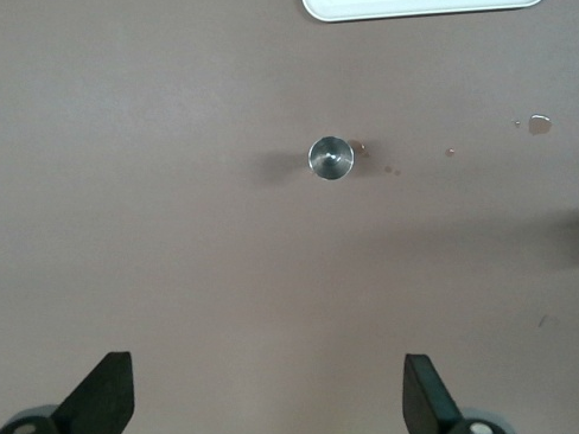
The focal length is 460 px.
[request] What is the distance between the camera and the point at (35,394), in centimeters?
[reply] 68.8
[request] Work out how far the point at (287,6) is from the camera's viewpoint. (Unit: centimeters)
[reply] 57.1
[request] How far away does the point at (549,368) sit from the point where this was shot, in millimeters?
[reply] 653
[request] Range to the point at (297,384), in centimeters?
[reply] 67.0
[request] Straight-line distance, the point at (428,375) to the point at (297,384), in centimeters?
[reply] 57.2
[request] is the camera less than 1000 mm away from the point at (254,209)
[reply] yes
